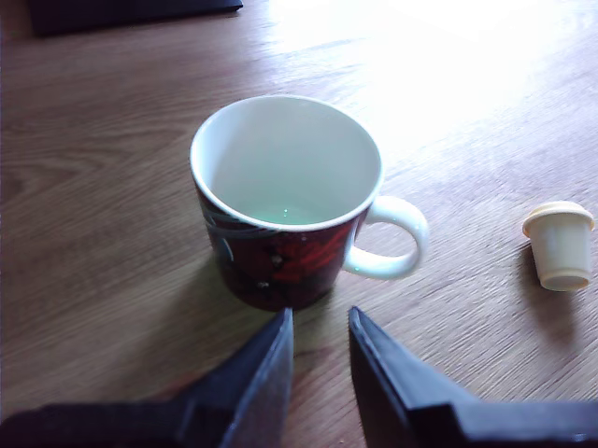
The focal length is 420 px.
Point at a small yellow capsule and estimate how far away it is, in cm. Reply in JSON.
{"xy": [561, 245], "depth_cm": 23.4}
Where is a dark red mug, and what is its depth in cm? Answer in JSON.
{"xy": [286, 202], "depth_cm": 25.0}
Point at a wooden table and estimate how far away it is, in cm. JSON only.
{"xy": [102, 186], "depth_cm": 26.3}
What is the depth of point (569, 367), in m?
0.217
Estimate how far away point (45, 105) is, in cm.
30.5
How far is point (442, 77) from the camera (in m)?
0.376
